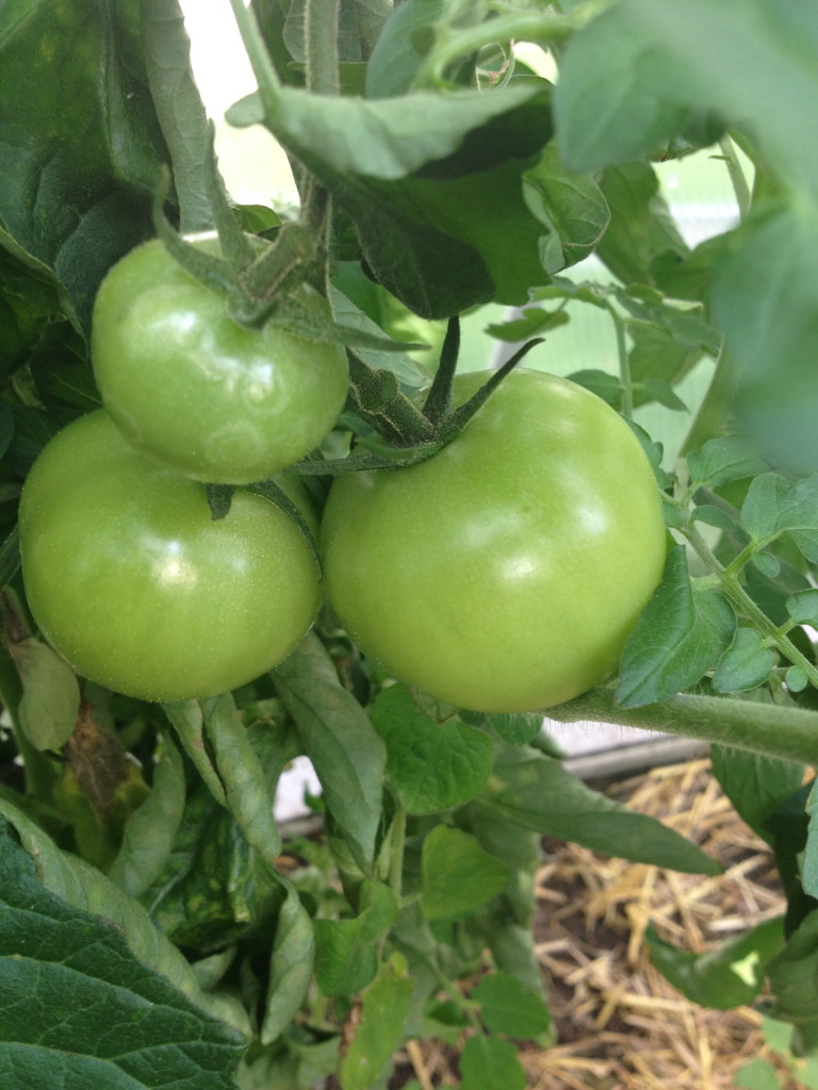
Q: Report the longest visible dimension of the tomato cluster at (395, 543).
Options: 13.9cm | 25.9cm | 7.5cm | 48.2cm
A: 13.9cm
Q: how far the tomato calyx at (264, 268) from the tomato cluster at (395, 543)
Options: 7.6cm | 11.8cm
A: 7.6cm
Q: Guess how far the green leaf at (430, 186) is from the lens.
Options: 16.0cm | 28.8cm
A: 28.8cm
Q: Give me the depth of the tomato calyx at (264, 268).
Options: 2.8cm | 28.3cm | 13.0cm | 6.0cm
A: 28.3cm
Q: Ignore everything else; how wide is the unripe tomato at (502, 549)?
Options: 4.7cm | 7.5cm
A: 7.5cm
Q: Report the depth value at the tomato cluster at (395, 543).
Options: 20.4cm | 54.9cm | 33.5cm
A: 33.5cm
